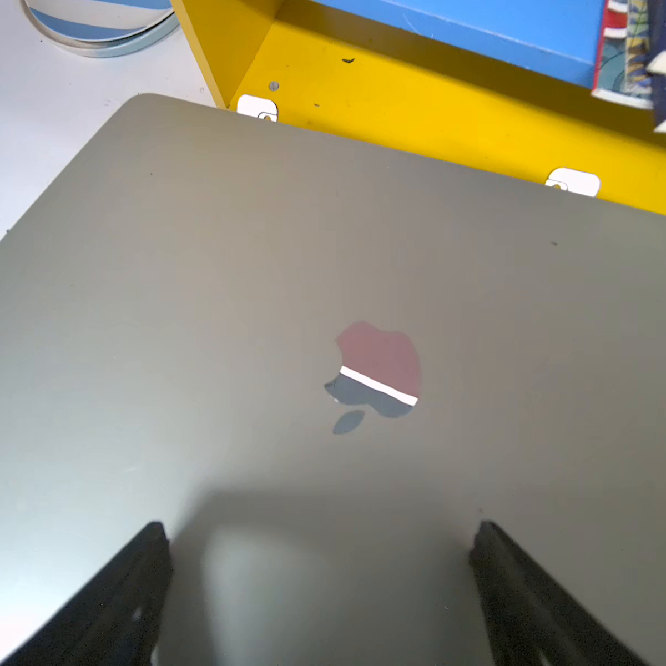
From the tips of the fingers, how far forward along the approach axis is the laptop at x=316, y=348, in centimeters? In the gripper's forward direction, the gap from the tips to the laptop at x=316, y=348 measures 4.4cm.
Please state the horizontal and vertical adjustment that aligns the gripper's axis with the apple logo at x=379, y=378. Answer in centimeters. To center the apple logo at x=379, y=378 on the tool axis, the gripper moves 1.8cm to the right and 2.3cm up.
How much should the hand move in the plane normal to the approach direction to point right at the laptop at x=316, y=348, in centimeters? In the gripper's frame, pointing the fingers straight at the laptop at x=316, y=348 calls for a shift of 0.2cm to the left and 2.8cm up.
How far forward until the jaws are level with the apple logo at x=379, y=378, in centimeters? For the fingertips to be even with the apple logo at x=379, y=378, the arm must advance 3.7cm.
